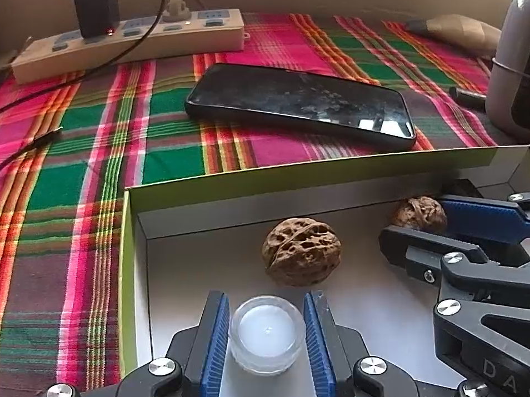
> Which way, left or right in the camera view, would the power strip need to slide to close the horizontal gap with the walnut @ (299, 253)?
right
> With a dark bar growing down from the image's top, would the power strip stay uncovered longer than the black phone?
no
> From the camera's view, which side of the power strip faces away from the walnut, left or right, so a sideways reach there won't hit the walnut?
left
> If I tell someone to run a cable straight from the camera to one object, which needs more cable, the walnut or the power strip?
the power strip
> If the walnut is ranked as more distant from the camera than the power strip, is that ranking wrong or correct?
wrong
